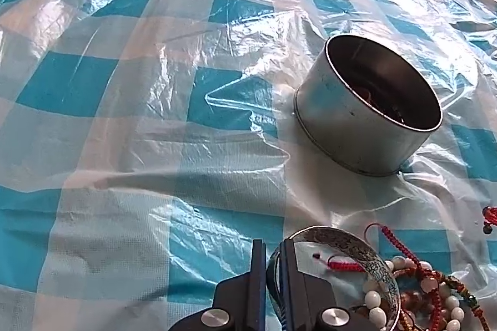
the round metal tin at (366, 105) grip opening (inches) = 3.5
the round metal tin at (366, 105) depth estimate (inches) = 7.5
